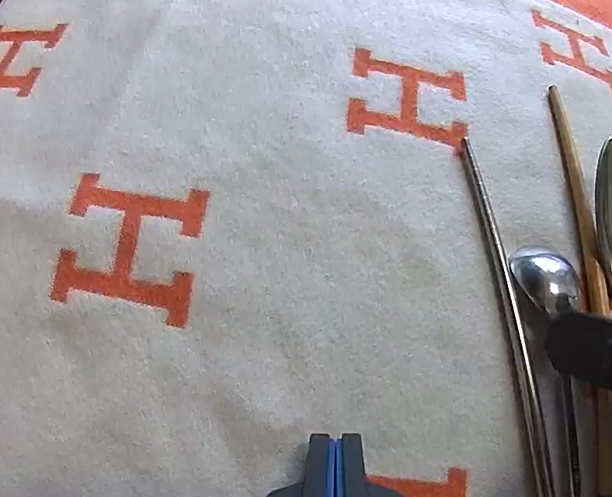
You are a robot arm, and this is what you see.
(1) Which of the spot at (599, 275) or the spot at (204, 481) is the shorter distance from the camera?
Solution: the spot at (204, 481)
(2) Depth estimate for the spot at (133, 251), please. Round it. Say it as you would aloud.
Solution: fourteen centimetres
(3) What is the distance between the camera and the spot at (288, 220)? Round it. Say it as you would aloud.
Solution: fifteen centimetres
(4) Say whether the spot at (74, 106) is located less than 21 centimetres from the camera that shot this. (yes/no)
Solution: yes
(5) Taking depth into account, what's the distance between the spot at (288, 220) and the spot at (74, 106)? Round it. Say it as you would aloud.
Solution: ten centimetres
